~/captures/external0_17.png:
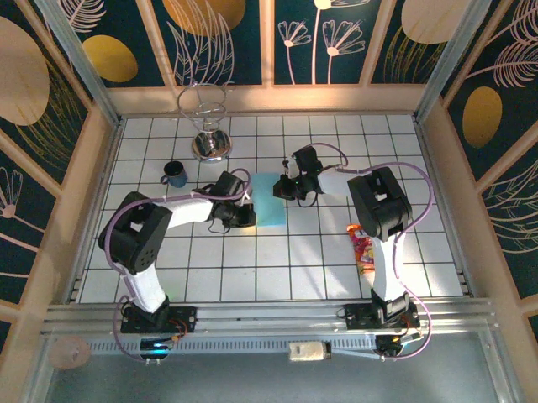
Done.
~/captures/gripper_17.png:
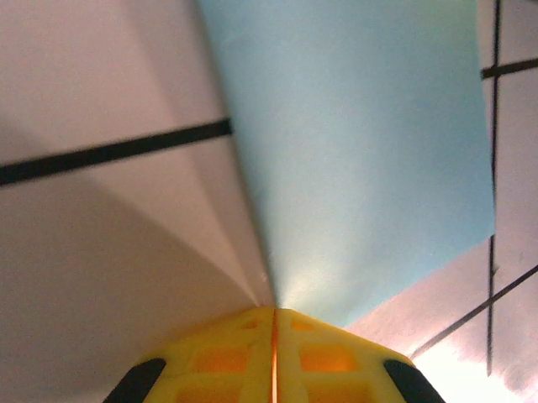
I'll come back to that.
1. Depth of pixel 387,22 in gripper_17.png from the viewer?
About 9.4 cm.
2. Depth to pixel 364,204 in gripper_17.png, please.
10.3 cm, roughly.
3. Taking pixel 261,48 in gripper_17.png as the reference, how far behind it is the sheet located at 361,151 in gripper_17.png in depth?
Something like 2.1 cm.
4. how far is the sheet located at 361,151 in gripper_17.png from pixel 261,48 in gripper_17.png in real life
Roughly 4.2 cm.
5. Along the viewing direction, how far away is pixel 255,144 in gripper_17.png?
It's 8.2 cm away.
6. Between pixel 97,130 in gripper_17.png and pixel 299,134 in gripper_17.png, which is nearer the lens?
That's pixel 97,130 in gripper_17.png.
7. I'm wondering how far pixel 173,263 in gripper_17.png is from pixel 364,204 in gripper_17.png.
Straight line: 6.0 cm.
